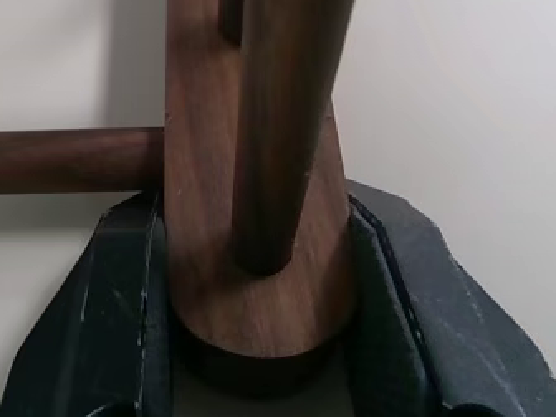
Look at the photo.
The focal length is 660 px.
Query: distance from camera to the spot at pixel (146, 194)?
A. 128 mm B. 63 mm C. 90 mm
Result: C. 90 mm
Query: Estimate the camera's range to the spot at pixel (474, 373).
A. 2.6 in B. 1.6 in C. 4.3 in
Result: A. 2.6 in
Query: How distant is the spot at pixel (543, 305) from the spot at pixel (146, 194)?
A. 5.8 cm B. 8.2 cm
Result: A. 5.8 cm
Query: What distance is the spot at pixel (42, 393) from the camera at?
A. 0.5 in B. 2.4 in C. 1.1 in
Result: B. 2.4 in
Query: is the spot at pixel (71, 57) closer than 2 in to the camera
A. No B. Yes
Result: A. No
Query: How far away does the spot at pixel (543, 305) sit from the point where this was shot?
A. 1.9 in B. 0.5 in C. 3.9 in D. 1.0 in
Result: C. 3.9 in
